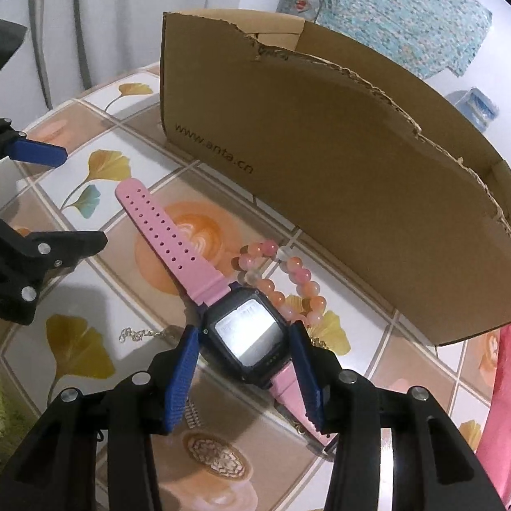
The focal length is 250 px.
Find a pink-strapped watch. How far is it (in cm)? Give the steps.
Position in the image: (243, 330)
Edges: (202, 331), (255, 289)
Size in the image = sqrt((255 - 202)^2 + (331 - 289)^2) = 68 px
Actual size: about 3.5 cm
Depth = focal length * actual size / size in the image = 250 * 3.5 / 68 = 12.9 cm
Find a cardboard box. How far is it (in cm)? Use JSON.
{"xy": [309, 119], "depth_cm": 10.6}
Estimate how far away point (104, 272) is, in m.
0.13
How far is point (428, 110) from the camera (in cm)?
18.6
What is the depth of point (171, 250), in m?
0.14
